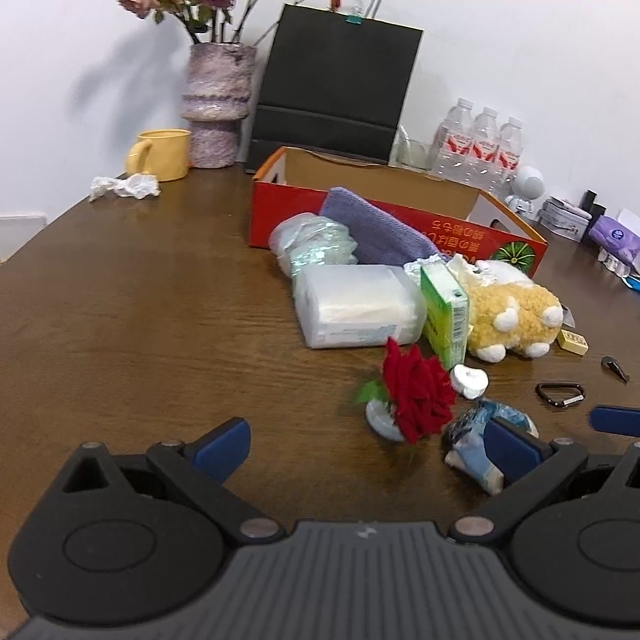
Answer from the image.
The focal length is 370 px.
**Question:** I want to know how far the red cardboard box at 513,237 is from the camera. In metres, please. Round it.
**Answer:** about 0.37 m

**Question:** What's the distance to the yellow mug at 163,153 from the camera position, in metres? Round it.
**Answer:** about 0.46 m

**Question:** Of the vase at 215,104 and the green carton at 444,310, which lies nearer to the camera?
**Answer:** the green carton

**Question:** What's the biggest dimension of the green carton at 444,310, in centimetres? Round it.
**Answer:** about 8 cm

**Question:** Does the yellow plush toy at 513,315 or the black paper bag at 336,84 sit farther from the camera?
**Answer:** the black paper bag

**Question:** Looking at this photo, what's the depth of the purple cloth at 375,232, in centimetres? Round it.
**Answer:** about 31 cm

